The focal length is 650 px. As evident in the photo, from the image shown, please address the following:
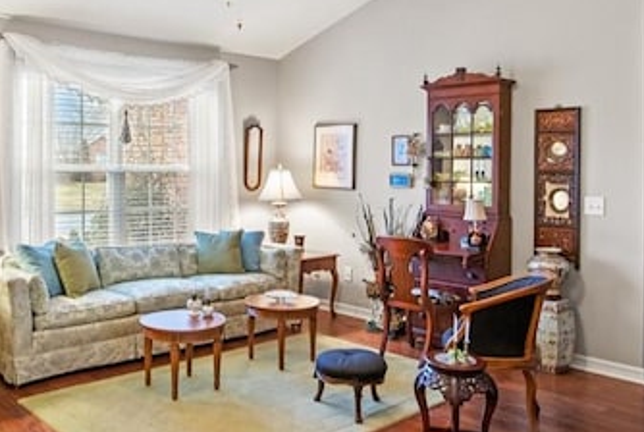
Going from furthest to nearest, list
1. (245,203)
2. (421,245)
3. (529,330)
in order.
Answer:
(245,203), (421,245), (529,330)

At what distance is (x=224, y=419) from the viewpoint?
3.65 meters

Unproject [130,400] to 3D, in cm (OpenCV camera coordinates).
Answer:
(-116, 111, 384)

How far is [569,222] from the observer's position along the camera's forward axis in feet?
16.5

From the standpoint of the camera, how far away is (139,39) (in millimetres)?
5608

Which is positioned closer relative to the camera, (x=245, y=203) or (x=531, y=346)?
(x=531, y=346)

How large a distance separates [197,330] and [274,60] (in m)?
3.76

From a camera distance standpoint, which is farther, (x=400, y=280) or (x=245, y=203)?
(x=245, y=203)

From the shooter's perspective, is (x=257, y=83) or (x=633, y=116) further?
(x=257, y=83)

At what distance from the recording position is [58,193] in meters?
5.14

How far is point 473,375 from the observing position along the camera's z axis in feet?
11.0

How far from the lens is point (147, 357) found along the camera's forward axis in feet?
13.4

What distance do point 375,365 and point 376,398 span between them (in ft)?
1.50

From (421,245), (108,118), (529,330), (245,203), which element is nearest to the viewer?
(529,330)

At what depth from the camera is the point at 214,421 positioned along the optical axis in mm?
3610

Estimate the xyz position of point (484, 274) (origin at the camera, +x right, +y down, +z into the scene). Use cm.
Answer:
(118, 43, 517)

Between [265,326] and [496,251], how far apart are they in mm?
1946

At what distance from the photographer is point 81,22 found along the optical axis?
5.03 meters

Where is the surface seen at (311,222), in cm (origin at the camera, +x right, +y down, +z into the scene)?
(-14, 6, 673)

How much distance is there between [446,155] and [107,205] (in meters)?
2.94

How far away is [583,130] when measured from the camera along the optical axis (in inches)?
195

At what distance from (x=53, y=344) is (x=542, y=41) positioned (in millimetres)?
4134

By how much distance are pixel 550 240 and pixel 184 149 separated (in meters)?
3.24
